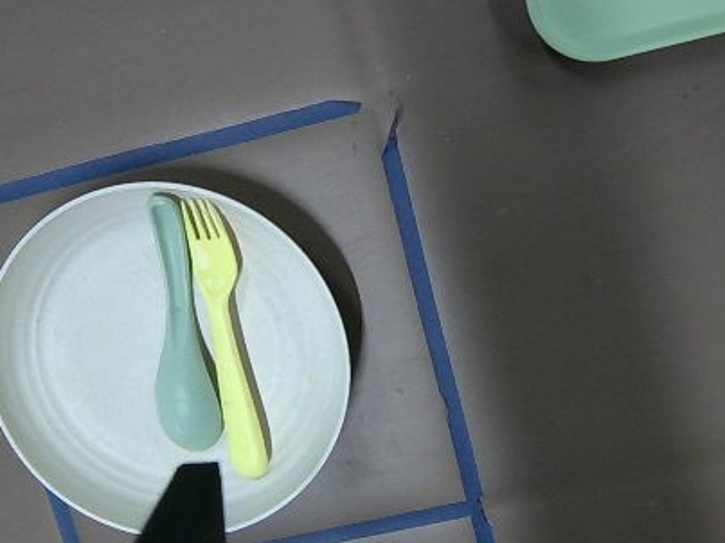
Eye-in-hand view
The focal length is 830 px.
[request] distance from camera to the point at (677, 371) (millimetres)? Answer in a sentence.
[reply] The camera is separated from the point at (677, 371) by 453 mm.
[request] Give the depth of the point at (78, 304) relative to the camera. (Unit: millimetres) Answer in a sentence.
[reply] In camera coordinates, the point at (78, 304) has a depth of 474 mm.
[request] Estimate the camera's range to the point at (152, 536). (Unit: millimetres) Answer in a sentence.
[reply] The point at (152, 536) appears at a camera distance of 126 mm.
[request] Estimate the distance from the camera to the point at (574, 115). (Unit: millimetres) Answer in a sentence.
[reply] In camera coordinates, the point at (574, 115) has a depth of 423 mm.
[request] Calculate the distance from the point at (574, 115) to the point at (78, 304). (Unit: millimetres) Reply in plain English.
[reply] Straight-line distance, the point at (574, 115) to the point at (78, 304): 291 mm.
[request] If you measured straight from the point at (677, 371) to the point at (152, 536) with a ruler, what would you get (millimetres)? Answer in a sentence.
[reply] The segment joining the point at (677, 371) and the point at (152, 536) has a length of 385 mm.
